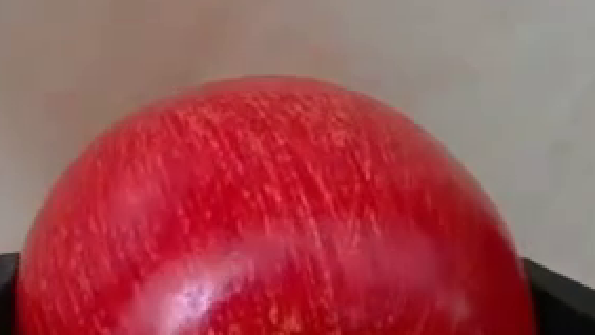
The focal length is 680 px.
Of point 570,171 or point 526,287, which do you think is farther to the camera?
point 570,171

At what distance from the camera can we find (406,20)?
152mm

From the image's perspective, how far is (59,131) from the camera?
13.9 centimetres

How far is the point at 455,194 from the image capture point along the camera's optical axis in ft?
0.293

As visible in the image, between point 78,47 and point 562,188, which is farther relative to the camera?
point 562,188

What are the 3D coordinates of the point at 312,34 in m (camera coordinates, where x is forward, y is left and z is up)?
(0.147, -0.003, 0.028)

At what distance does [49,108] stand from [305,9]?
0.057 metres

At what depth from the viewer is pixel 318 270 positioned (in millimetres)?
77

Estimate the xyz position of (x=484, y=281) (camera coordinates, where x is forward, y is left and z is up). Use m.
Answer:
(0.086, -0.022, -0.014)

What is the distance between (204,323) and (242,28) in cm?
8.1

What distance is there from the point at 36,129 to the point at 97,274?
7.0 centimetres

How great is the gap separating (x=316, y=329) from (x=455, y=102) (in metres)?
0.103

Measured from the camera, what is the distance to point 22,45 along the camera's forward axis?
128 millimetres

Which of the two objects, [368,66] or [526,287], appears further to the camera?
[368,66]

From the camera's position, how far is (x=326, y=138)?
86 millimetres

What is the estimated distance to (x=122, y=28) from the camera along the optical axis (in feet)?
0.435

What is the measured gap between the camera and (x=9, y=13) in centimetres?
12.4

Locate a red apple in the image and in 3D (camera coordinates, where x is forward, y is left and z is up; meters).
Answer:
(276, 317), at (0.076, 0.003, -0.017)
